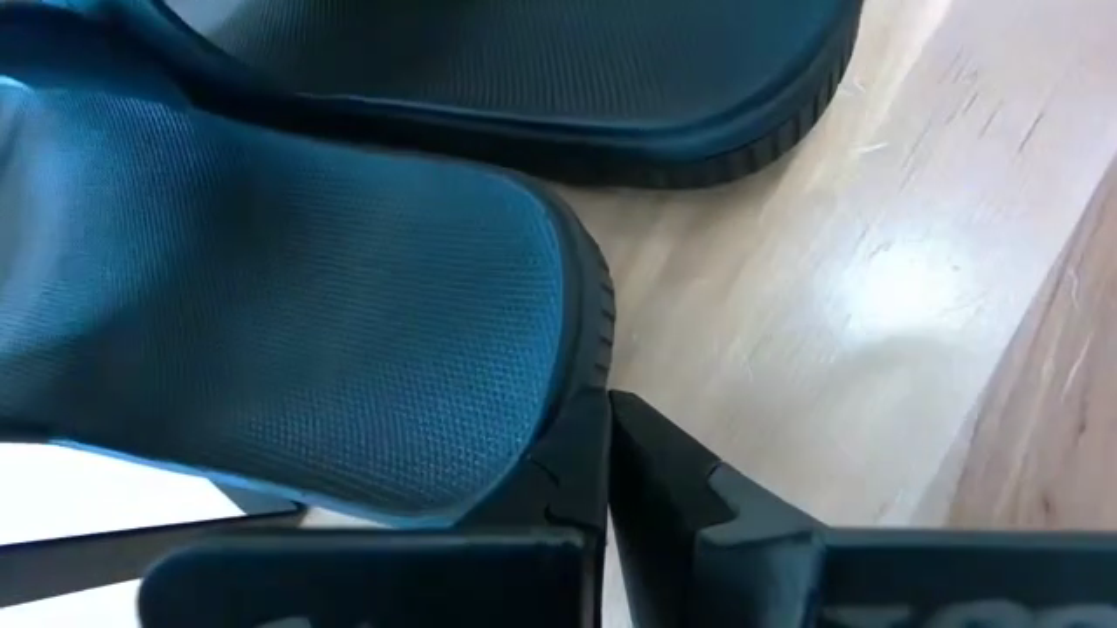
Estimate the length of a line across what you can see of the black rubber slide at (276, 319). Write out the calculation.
True size: about 8.5 cm
Endpoints: (241, 483), (315, 141)
Apparent size = sqrt((315 - 241)^2 + (483 - 141)^2) = 350 px
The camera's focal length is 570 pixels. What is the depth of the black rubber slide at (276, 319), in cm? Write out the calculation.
Depth = focal length * true size / apparent size = 570 * 8.5 / 350 = 13.8 cm
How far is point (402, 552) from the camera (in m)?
0.034
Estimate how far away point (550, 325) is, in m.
0.117
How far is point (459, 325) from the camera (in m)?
0.123
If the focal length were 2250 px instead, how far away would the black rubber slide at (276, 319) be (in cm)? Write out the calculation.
Depth = focal length * true size / apparent size = 2250 * 8.5 / 350 = 54.6 cm
